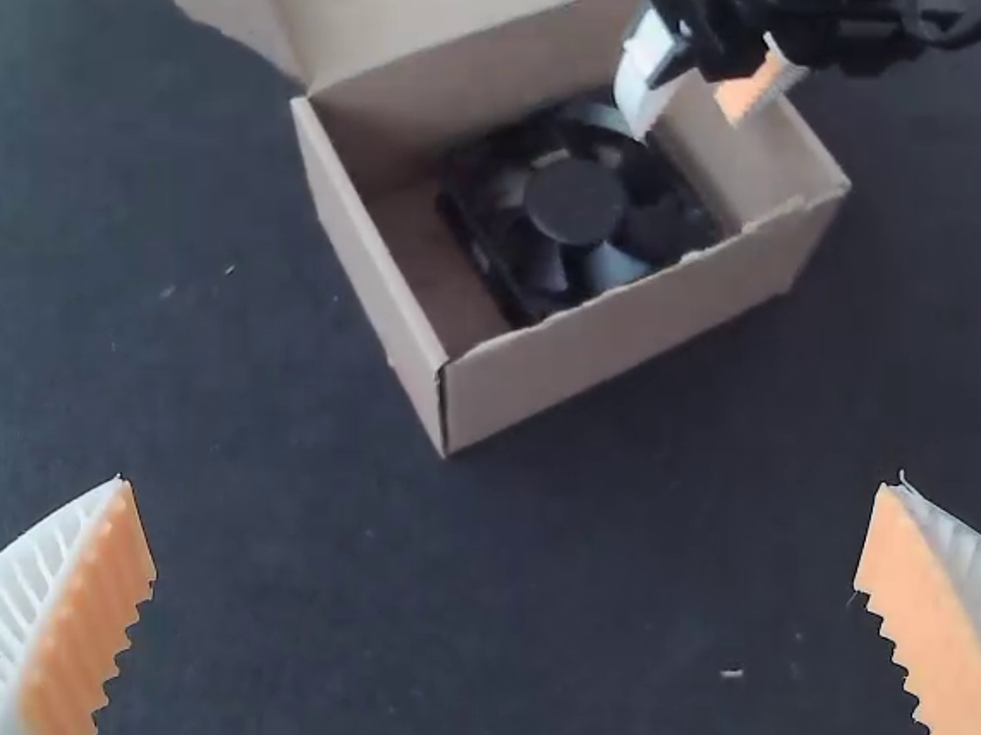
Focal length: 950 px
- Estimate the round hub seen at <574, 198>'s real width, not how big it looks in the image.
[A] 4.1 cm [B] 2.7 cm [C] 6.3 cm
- [A]
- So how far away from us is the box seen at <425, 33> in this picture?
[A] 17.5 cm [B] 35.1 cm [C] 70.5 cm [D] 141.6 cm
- [B]
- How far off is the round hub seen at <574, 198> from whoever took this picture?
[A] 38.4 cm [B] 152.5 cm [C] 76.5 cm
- [A]
